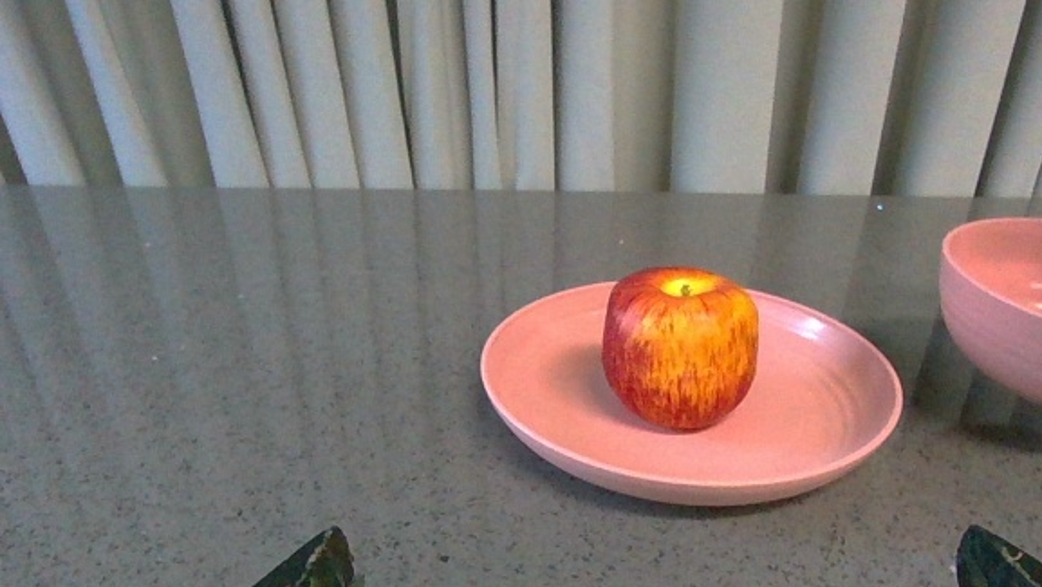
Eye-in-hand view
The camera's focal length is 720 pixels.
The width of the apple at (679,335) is 7 cm.
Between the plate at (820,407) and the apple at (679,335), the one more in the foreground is the apple.
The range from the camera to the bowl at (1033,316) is 28 cm.
